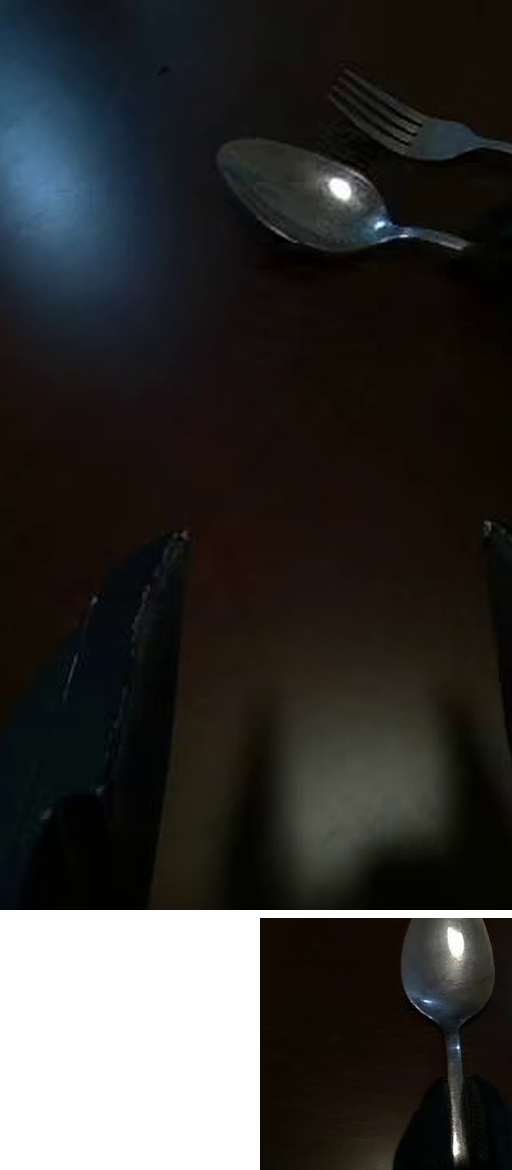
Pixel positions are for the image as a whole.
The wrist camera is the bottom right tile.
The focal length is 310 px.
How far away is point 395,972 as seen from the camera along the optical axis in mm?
132

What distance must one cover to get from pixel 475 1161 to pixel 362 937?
10.4 centimetres

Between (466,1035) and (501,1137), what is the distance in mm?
45

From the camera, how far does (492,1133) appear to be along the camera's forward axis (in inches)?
2.96

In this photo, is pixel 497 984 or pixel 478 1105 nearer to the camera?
pixel 478 1105

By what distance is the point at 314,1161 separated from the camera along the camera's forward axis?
0.323 feet

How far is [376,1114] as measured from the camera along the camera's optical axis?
10.2cm

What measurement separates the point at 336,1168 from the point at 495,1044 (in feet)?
0.217

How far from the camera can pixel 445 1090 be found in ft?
0.304

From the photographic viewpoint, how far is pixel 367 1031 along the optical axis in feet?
0.386

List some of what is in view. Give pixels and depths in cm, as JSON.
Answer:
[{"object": "spoon", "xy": [448, 968], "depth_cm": 11.1}]

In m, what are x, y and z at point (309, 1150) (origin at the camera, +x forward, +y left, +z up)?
(0.100, 0.024, -0.033)

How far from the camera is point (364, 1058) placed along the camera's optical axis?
0.112m

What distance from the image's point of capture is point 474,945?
116mm

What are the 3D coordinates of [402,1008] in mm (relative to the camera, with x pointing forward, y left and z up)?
(125, -7, 14)
